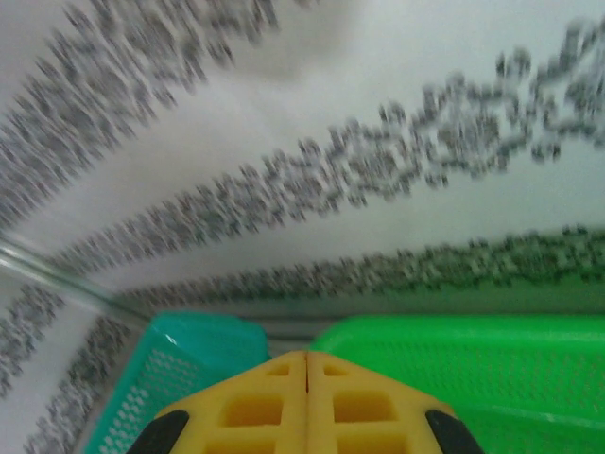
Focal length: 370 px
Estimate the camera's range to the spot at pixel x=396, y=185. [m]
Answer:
0.247 m.
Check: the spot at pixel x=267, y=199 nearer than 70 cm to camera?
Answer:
Yes.
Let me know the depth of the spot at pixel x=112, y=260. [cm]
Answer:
54.3 cm.
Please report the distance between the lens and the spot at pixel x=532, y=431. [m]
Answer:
0.267 m.
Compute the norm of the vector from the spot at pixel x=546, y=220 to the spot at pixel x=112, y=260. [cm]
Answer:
53.6 cm.
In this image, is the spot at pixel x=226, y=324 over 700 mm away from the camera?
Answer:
No.
